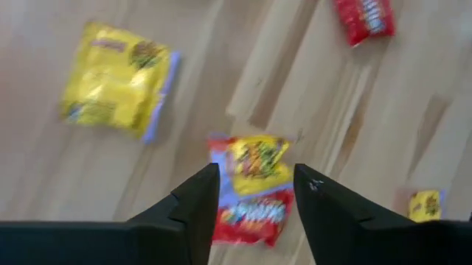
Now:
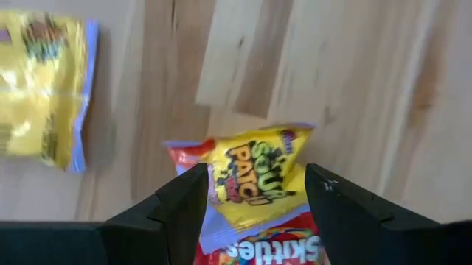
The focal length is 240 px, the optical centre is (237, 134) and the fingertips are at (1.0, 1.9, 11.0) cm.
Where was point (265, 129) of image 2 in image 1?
[267, 136]
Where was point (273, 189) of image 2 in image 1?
[268, 169]
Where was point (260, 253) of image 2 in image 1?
[250, 211]
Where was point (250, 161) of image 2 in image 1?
[258, 151]
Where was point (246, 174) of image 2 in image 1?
[255, 159]
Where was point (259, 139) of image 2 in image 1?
[264, 140]
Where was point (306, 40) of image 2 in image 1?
[295, 88]
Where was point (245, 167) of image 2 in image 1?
[255, 154]
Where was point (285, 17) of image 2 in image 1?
[286, 72]
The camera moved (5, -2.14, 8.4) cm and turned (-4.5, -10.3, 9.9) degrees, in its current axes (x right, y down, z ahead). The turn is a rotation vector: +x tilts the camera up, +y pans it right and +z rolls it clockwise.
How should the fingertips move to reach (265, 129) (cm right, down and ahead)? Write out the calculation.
Same point in image 1: (267, 136)
Lens distortion: small
Corrected for the turn = (267, 136) rotated by (4.5, 10.3, -9.9) degrees = (311, 108)
Disparity in x = 311 - 265 = 46 px
Pixels from centre = 311 - 237 = 74 px
Depth = (focal length * move right - pixels from centre * move ahead) / disparity = (240 * 5 - 74 * 8.4) / 46 = (1200 - 621.6) / 46 = 578.4 / 46 = 12.6 cm
Right of the camera = (x - centre x) * depth / focal length = (265 - 237) * 12.6 / 240 = 1.5 cm
Down from the camera = (y - centre y) * depth / focal length = (129 - 134) * 12.6 / 240 = -0.3 cm
Offset = (right, down, depth) - fingertips = (1.5, -0.3, 12.6) - (1.0, 1.9, 11.0) = (0.5, -2.2, 1.6) cm
Would closing now pinch that exact spot? no
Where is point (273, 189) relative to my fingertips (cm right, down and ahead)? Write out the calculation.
Same point in image 1: (268, 169)
Lens distortion: small
Corrected for the turn = (268, 169) rotated by (4.5, 10.3, -9.9) degrees = (317, 141)
Disparity in y = 141 - 189 = -48 px
Pixels from centre = 141 - 134 = 7 px
Depth = (focal length * move down - pixels from centre * move ahead) / disparity = (240 * (-2.14) - 7 * 8.4) / (-48) = (-513.6 - 58.8) / (-48) = -572.4 / (-48) = 11.9 cm
Right of the camera = (x - centre x) * depth / focal length = (273 - 237) * 11.9 / 240 = 1.8 cm
Down from the camera = (y - centre y) * depth / focal length = (189 - 134) * 11.9 / 240 = 2.7 cm
Offset = (right, down, depth) - fingertips = (1.8, 2.7, 11.9) - (1.0, 1.9, 11.0) = (0.8, 0.8, 0.9) cm
Would closing now pinch that exact spot? maybe
